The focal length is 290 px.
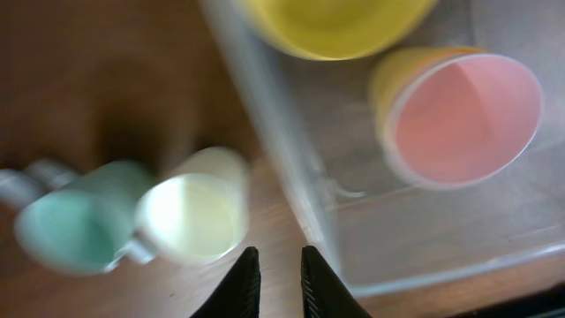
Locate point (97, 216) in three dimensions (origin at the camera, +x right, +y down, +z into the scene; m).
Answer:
(-0.165, 0.051, 0.253)

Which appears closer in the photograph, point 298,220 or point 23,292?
point 298,220

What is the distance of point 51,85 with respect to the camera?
266 mm

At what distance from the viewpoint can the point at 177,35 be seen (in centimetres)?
24.3

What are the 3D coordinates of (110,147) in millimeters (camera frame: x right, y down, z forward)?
(-176, -12, 290)

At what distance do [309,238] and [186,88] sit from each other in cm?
20.5

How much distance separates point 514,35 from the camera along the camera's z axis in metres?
0.231

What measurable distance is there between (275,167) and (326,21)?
0.142 metres

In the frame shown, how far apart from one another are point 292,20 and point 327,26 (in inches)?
1.01

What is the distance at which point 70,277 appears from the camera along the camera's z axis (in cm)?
37.0

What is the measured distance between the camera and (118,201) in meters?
0.234

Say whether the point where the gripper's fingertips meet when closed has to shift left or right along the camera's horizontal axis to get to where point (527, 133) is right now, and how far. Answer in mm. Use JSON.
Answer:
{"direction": "right", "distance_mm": 151}

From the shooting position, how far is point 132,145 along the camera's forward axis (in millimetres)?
287

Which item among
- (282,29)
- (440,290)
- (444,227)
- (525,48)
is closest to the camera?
(282,29)

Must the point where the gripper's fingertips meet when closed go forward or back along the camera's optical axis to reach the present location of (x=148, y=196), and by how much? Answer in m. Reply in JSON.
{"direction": "forward", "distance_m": 0.115}

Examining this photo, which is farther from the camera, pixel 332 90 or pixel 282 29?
pixel 332 90

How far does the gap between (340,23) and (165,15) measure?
144 millimetres

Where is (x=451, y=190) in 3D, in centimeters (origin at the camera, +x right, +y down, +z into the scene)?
(17.3, 3.1, 29.3)

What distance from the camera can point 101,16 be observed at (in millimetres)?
239

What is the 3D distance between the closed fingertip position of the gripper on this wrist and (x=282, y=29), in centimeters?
14.4

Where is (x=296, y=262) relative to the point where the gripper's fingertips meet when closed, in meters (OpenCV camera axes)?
(0.016, 0.089, 0.247)

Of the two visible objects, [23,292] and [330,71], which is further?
[23,292]

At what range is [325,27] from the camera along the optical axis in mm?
208

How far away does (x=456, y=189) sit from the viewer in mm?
292

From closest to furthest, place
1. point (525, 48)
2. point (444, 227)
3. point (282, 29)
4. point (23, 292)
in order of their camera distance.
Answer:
1. point (282, 29)
2. point (525, 48)
3. point (444, 227)
4. point (23, 292)

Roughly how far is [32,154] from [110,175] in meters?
0.120

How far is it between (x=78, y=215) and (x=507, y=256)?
17.61 inches
